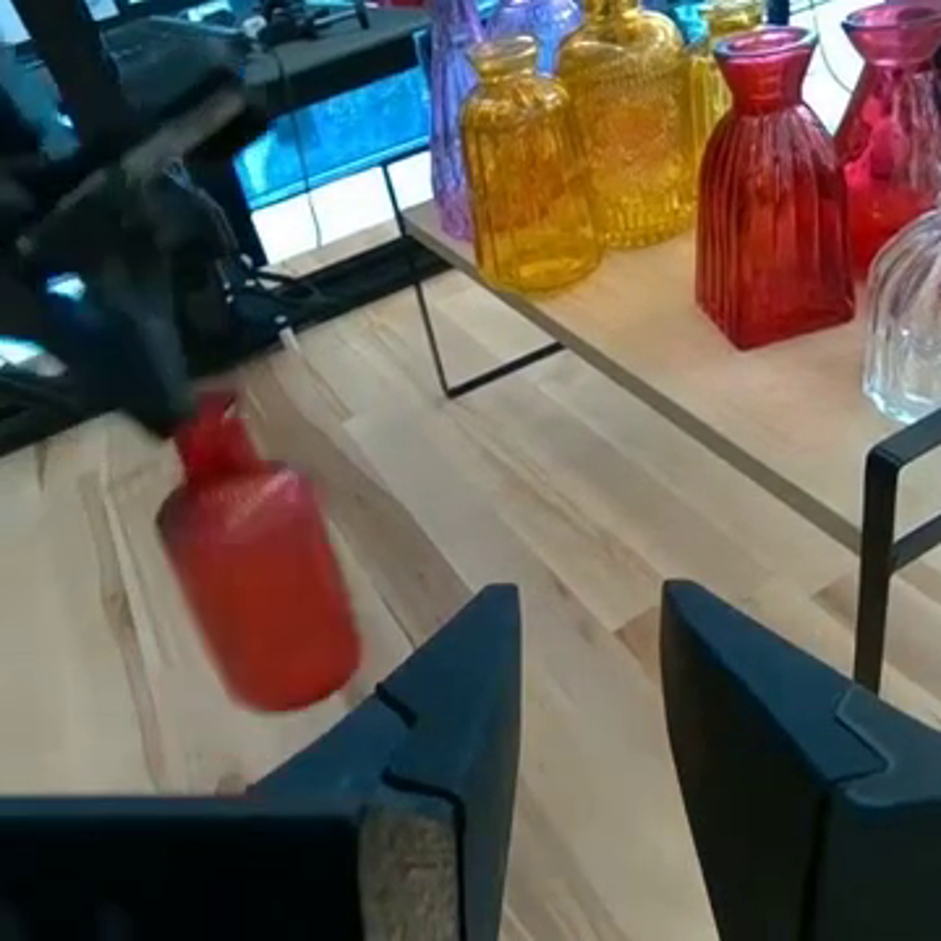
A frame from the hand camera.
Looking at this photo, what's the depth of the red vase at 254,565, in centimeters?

About 30.8 centimeters.

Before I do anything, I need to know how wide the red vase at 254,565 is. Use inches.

Best guess: 2.3 inches.

